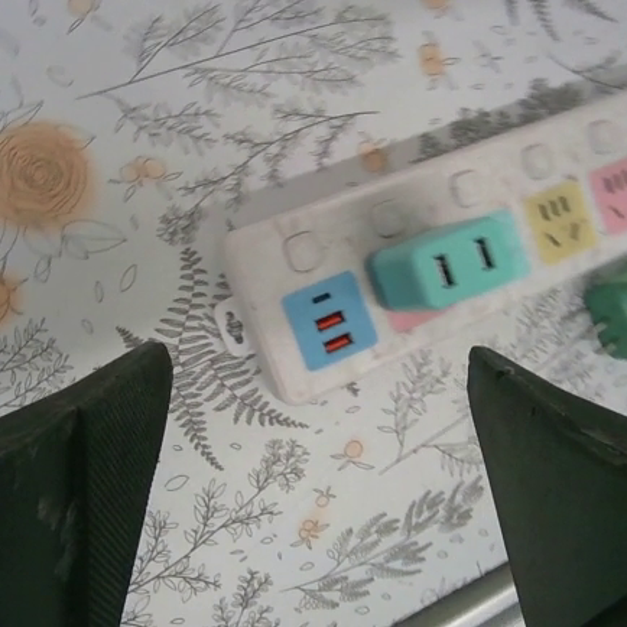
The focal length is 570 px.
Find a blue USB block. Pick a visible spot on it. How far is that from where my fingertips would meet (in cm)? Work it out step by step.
Where the fingertips would meet: at (317, 355), depth ≈ 14.9 cm
Blue USB block: at (325, 312), depth ≈ 23.9 cm
Forward = object depth - fingertip depth = 23.9 - 14.9 = 9.0 cm
Right of the fingertips ≈ 0.4 cm
Down from the fingertips ≈ -0.7 cm
Straight-line distance = √(forward² + right² + down²) = √(9.0² + 0.4² + (-0.7)²) = 9.0 cm
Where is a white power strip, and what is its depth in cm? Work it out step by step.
Position in the image: (601, 178)
Edges: (472, 146), (526, 296)
Size in pixels = √((526 - 472)² + (296 - 146)²) = 159 px
Real size ≈ 7.5 cm
Depth = focal length × real size / size in pixels = 570 × 7.5 / 159 = 26.9 cm
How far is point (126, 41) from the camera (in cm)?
25.1
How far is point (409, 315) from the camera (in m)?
0.250
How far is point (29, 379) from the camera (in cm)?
23.5
